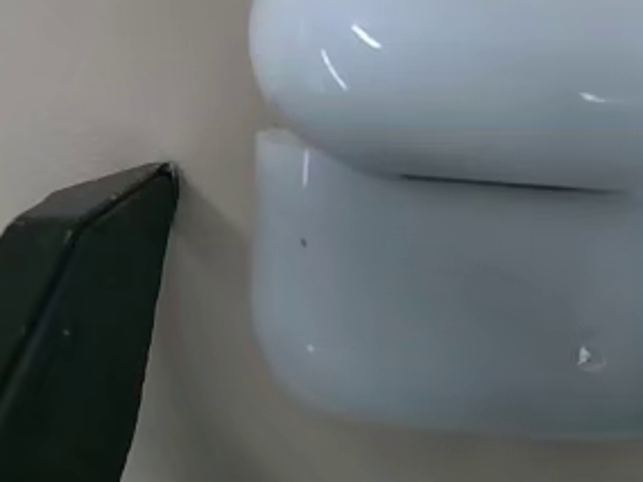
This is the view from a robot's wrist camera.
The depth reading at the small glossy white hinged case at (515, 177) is 7.7 cm.
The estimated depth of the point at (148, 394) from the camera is 9.9 cm.
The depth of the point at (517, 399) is 8.6 cm.
